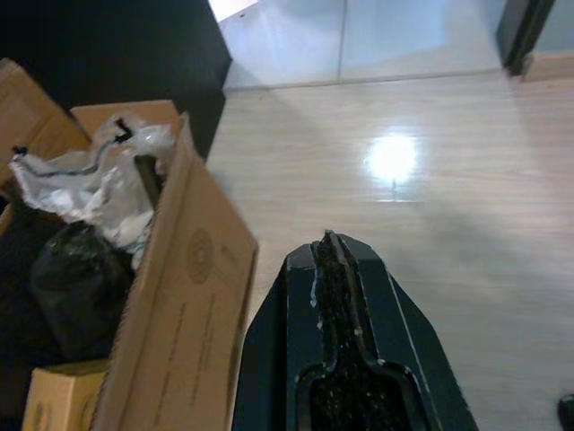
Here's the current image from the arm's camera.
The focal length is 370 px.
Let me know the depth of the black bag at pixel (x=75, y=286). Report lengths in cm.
43
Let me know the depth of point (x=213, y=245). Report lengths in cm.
57
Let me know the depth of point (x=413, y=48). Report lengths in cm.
100
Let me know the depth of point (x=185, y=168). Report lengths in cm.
48
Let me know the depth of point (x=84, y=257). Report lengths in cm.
44
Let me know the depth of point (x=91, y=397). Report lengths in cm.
38
